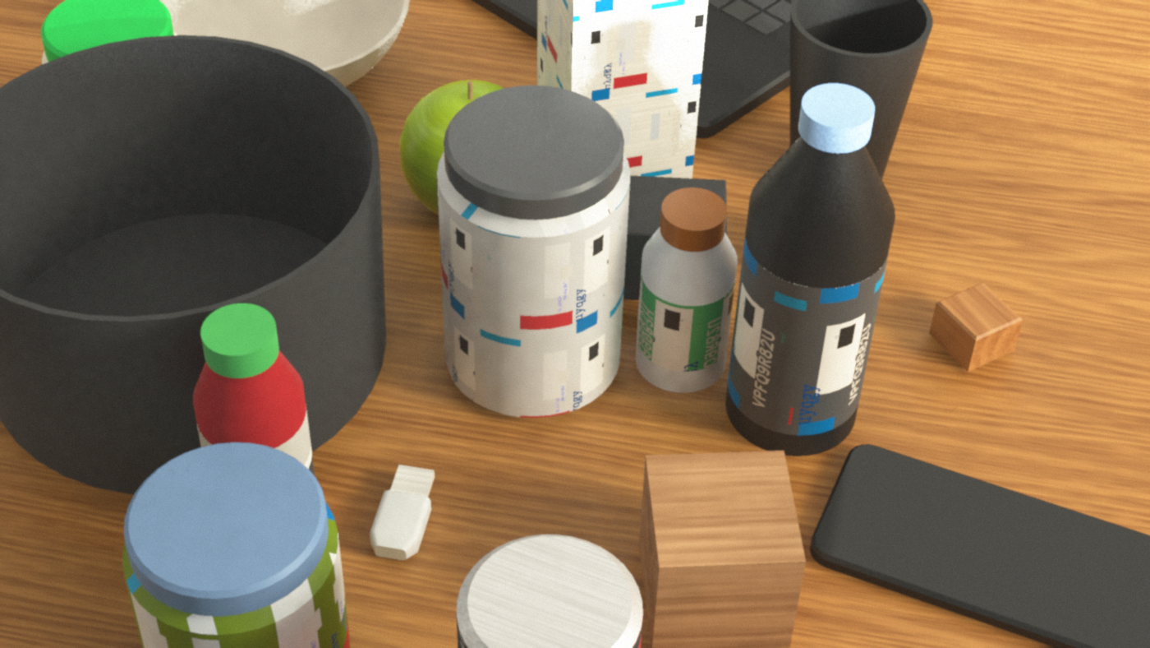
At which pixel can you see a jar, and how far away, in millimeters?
[234, 553], 670 millimeters

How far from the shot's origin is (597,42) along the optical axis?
2.832 ft

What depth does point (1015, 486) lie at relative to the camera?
830 mm

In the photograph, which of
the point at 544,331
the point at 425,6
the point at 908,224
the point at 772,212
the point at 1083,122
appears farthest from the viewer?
the point at 425,6

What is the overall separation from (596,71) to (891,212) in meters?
0.184

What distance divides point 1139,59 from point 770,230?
422 millimetres

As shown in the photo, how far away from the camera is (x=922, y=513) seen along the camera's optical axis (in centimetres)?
80.6

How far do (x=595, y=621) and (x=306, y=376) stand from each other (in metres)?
0.232

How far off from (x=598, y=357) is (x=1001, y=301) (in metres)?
0.208

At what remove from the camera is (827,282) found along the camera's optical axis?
0.760 meters

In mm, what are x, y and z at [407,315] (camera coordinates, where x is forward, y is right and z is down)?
(901, -85, -4)

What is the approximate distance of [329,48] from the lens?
3.458ft

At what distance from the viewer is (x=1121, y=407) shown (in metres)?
0.867

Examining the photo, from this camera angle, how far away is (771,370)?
0.805 metres

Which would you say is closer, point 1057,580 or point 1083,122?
point 1057,580

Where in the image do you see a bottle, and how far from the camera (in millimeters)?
(686, 293), 821 millimeters

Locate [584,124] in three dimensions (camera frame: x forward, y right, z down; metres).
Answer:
(0.788, 0.004, -0.088)

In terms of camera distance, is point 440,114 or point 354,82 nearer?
point 440,114

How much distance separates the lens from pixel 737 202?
3.179 ft
